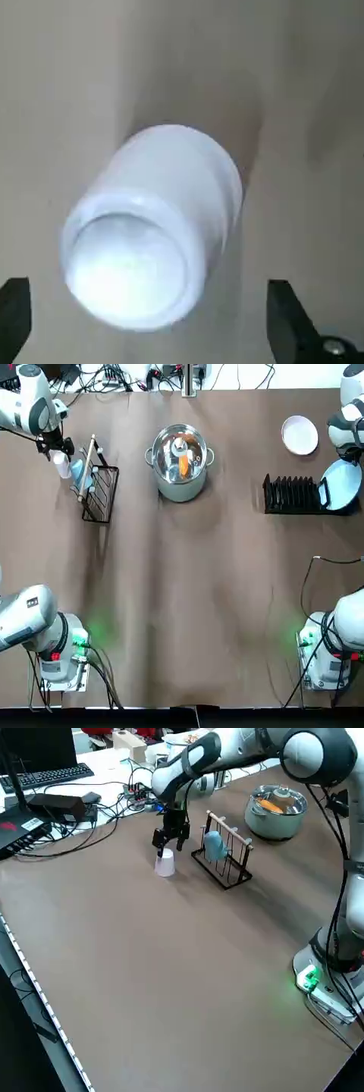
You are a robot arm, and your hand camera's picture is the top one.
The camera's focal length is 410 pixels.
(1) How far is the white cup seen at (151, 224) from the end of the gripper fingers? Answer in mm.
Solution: 35 millimeters
